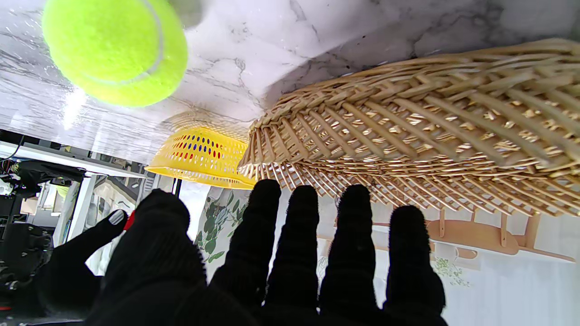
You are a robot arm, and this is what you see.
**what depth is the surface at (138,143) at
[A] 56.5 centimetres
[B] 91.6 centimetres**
A

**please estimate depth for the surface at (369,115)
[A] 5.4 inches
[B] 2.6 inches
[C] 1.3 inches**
A

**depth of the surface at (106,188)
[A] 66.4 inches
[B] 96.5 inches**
B

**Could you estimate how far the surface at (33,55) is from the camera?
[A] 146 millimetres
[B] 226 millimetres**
B

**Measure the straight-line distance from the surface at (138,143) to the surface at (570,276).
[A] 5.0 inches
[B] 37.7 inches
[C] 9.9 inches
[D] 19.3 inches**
B

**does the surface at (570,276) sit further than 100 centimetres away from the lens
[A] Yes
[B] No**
B

